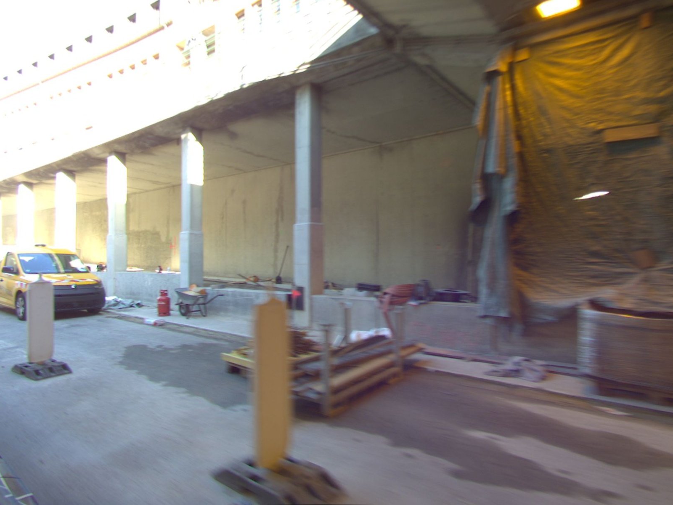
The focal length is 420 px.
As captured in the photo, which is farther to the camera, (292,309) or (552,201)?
(292,309)

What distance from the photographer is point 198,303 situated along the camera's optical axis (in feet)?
31.1

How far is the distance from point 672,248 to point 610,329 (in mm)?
1099

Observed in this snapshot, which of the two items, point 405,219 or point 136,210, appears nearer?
point 405,219

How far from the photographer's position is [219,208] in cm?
1748

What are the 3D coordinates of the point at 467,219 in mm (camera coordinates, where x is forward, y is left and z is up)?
(11133, -3437, 840)

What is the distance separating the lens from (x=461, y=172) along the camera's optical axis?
37.0ft

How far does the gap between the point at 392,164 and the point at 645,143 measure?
794 centimetres

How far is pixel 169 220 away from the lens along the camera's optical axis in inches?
776

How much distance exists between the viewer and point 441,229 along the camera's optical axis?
38.1ft

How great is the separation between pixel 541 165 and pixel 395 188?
7.03m

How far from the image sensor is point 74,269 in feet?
35.5

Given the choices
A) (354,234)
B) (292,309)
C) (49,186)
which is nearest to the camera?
(292,309)

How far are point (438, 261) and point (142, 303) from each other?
8.51m

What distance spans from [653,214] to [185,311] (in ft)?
29.5

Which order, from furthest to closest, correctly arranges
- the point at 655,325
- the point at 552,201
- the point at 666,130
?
the point at 552,201 → the point at 666,130 → the point at 655,325

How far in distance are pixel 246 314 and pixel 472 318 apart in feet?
16.7

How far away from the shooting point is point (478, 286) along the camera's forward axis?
431 inches

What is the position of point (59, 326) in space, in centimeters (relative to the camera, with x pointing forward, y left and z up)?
(894, 602, -157)

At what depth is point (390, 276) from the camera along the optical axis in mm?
12607

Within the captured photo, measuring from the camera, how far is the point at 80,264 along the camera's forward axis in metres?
11.2

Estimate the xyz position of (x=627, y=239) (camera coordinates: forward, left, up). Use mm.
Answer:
(5034, -3400, 148)

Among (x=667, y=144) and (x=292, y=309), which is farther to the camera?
(x=292, y=309)
